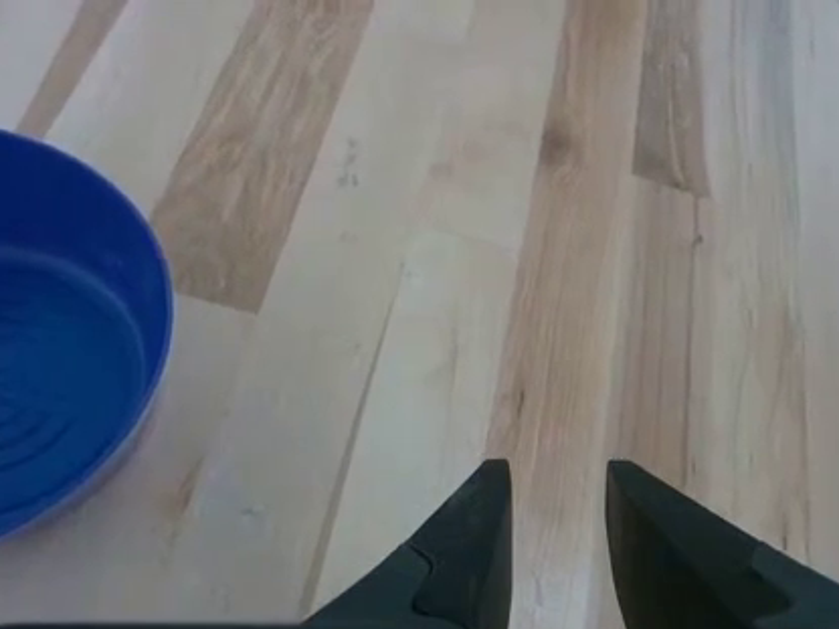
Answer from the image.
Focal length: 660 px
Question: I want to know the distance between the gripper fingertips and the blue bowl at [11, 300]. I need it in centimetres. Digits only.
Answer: 19.0

